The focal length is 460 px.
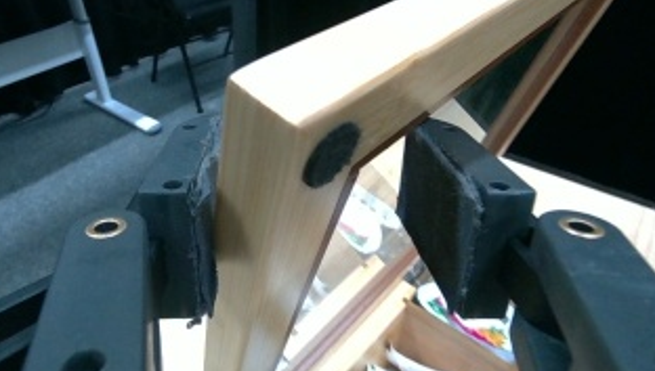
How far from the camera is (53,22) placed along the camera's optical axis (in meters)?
1.750

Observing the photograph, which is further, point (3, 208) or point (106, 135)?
point (106, 135)

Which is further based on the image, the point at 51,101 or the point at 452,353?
the point at 51,101

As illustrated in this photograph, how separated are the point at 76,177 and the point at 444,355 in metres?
1.604

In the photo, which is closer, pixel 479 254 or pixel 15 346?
pixel 15 346

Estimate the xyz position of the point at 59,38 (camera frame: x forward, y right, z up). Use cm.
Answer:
(172.1, -109.2, 60.1)

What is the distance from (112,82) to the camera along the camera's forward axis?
2.118 m

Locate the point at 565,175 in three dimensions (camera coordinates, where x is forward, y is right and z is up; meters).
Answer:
(0.529, 0.261, 0.013)

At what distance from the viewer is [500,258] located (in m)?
0.084

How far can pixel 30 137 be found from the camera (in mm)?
1752

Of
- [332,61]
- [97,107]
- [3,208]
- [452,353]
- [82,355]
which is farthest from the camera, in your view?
[97,107]

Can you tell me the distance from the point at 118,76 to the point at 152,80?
192 millimetres

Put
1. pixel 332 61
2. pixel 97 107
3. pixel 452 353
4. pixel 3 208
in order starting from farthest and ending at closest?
pixel 97 107
pixel 3 208
pixel 452 353
pixel 332 61

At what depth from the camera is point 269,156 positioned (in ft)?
0.216

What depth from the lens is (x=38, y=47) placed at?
5.458 feet

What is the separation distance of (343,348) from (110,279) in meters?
0.231

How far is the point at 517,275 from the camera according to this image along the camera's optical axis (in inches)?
3.18

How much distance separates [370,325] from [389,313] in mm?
16

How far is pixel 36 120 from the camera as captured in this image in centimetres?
185.9

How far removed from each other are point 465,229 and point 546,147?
1.607ft

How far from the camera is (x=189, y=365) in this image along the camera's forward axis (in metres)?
0.338

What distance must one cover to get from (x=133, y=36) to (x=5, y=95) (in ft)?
2.142

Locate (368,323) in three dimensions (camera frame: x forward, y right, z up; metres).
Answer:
(0.287, 0.024, -0.085)
